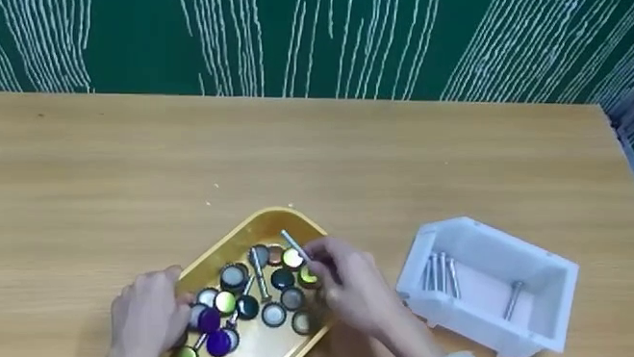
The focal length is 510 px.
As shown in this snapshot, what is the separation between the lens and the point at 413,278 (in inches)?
24.59

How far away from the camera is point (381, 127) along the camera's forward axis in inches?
32.52

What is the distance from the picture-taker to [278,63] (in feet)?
2.577

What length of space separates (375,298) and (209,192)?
0.320 metres

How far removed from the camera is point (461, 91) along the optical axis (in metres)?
0.868

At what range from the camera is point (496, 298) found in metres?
0.661

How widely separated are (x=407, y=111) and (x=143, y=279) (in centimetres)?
51.4

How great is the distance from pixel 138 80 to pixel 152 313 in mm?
425

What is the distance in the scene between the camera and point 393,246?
0.709 metres

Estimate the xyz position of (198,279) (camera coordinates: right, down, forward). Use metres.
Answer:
(-0.143, 0.122, 0.596)

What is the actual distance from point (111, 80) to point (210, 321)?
0.427 metres

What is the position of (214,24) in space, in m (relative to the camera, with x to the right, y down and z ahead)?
(-0.143, -0.211, 0.717)

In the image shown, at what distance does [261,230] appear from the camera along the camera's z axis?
2.144ft

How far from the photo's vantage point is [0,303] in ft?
1.842

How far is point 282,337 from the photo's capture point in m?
0.592

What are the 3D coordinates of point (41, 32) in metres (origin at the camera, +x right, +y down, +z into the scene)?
(-0.384, -0.203, 0.697)
